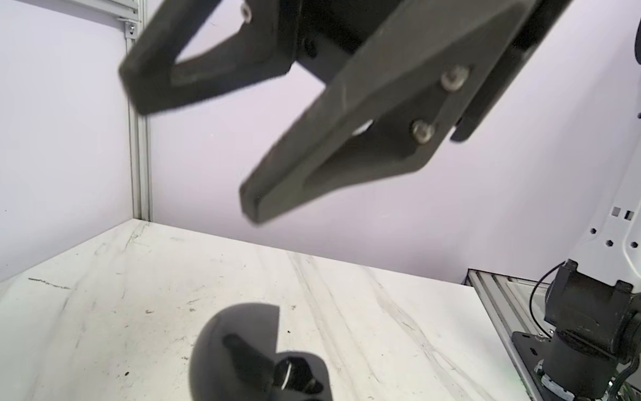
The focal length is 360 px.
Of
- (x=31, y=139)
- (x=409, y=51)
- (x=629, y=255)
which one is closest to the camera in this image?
(x=409, y=51)

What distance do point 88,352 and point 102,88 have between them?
481mm

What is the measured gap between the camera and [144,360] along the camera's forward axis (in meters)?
0.39

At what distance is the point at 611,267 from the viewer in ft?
1.27

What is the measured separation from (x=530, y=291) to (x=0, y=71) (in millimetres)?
922

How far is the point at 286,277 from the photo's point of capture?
623 millimetres

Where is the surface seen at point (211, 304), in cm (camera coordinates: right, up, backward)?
(-16.0, -14.3, -51.0)

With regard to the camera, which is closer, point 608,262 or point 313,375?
point 313,375

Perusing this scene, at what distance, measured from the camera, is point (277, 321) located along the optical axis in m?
0.09

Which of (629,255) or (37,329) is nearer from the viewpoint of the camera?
(629,255)

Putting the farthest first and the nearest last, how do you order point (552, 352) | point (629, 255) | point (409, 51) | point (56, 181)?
point (56, 181) → point (552, 352) → point (629, 255) → point (409, 51)

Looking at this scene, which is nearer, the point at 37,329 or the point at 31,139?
the point at 37,329

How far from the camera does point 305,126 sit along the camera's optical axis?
0.295 ft

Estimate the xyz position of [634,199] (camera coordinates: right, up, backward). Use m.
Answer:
(0.303, -0.001, -0.375)

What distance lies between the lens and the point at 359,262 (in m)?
0.80

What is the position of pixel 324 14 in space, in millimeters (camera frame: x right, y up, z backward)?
(1, 65, -142)

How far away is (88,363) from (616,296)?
0.56 metres

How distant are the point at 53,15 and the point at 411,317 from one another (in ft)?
2.30

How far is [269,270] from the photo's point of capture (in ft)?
2.09

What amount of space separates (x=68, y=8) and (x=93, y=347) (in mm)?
502

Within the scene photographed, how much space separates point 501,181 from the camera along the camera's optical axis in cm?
71.8

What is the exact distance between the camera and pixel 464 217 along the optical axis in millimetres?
743

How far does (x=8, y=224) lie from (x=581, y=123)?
0.95 meters
